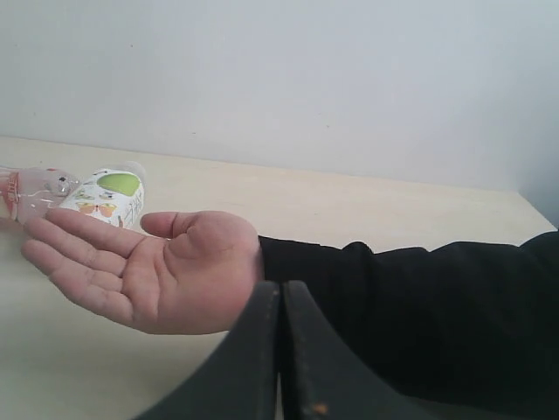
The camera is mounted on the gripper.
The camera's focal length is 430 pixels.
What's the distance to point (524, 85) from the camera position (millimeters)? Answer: Estimated at 637 millimeters.
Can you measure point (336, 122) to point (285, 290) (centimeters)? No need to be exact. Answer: About 59 centimeters.
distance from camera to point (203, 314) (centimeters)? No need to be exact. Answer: Approximately 25 centimeters.
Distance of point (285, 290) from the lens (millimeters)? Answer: Depth: 109 millimeters.
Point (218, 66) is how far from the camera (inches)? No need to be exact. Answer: It's 25 inches away.
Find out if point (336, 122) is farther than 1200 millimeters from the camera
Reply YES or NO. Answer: NO
